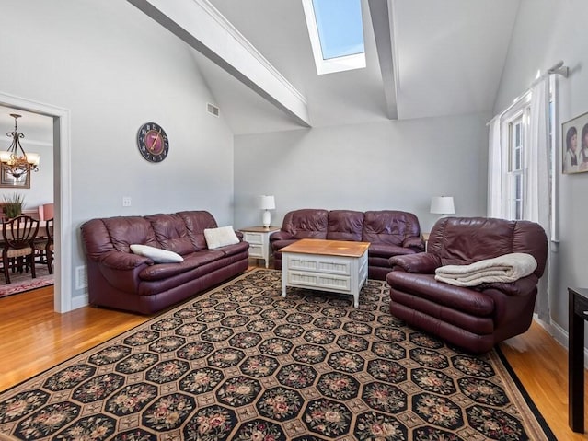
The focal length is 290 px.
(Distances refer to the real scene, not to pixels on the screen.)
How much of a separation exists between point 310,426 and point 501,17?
4.55 m

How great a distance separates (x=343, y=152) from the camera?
5.38 metres

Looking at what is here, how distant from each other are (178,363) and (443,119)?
4984 millimetres

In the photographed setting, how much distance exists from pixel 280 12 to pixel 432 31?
187 cm

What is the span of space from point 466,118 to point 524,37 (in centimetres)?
153

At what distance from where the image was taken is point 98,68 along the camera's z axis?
11.1ft

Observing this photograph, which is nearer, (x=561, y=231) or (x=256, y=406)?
(x=256, y=406)

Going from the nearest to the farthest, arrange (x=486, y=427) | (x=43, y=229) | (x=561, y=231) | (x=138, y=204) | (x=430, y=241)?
1. (x=486, y=427)
2. (x=561, y=231)
3. (x=430, y=241)
4. (x=138, y=204)
5. (x=43, y=229)

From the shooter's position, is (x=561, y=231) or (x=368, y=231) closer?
(x=561, y=231)

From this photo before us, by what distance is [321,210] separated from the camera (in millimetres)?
5353

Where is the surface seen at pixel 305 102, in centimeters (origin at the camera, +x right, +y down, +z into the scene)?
(19, -206, 514)

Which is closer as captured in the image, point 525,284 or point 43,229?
point 525,284

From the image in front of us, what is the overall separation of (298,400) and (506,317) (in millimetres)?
1601

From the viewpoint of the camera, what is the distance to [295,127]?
18.6 ft

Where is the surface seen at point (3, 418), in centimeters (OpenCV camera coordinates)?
(-155, 106, 157)

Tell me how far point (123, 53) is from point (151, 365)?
145 inches

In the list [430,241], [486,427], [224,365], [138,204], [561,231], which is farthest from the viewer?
[138,204]

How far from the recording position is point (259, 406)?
166 cm

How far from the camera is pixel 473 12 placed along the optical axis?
3395 millimetres

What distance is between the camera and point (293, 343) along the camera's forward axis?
2383 mm

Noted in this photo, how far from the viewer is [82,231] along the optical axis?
3.14 m

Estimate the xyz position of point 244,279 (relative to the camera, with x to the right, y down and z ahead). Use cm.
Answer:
(-72, 86, 428)

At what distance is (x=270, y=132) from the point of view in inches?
230
